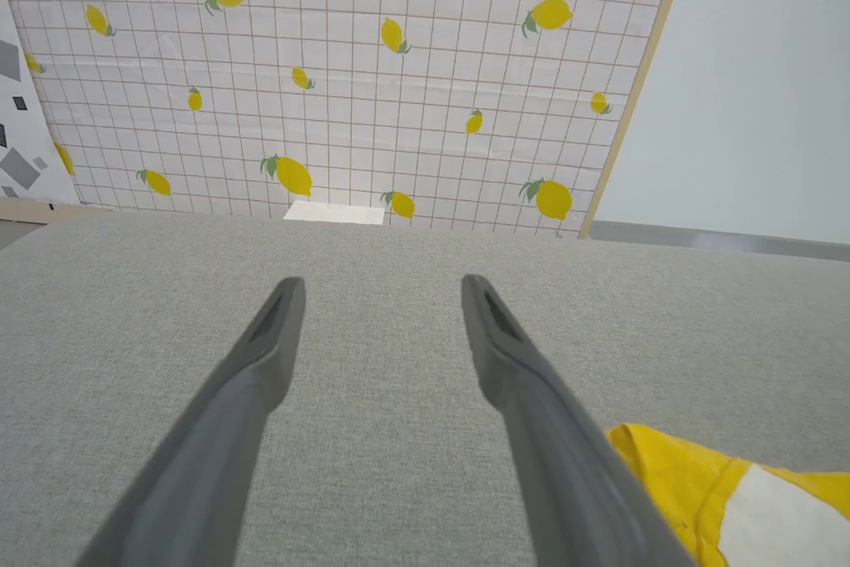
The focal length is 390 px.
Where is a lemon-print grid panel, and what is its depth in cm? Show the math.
Location: (337, 90)
Edge pixels: (44, 110), (632, 110)
Size in the image = 632 - 44 = 588 px
Actual size ~ 127.3 cm
Depth = focal length * actual size / size in the image = 390 * 127.3 / 588 = 84.4 cm
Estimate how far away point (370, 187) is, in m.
0.91
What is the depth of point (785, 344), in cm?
27.0
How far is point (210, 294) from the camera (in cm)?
29.6
